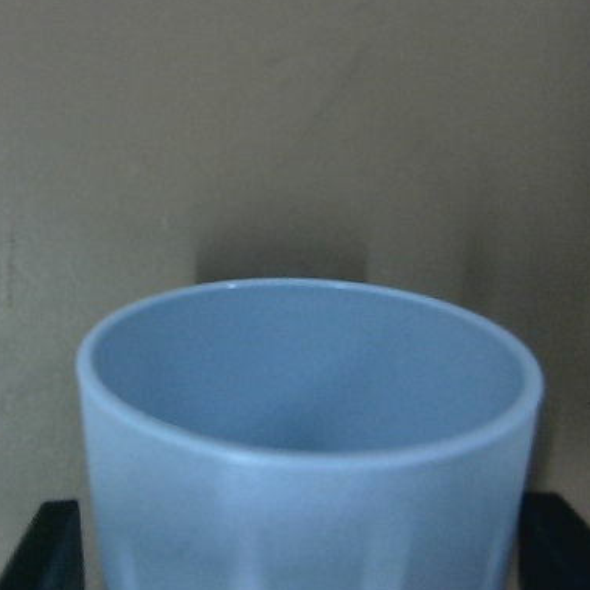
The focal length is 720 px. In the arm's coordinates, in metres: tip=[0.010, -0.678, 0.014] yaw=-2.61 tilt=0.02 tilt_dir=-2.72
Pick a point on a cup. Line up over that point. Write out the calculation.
Cup: at (261, 426)
Where the gripper would land: (290, 483)
Error right in the picture ≈ -0.007 m
Error up in the picture ≈ 0.018 m
Picture right, in the arm's axes = (cos(yaw), sin(yaw)) = (cos(-2.61), sin(-2.61)) = (-0.862, -0.507)
Picture up, in the arm's axes = (-sin(yaw), cos(yaw)) = (0.507, -0.862)
Move = error right × picture right + error up × picture up = -0.007 × (-0.862, -0.507) + 0.018 × (0.507, -0.862) = (0.015, -0.012) m
New position = tip + move = (0.010, -0.678) + (0.015, -0.012) = (0.025, -0.690) m
Length of the move = √(0.015² + (-0.012)²) = 0.019 m
Lined up before moving (within 0.02 m)? 0.019 < 0.02, so yes
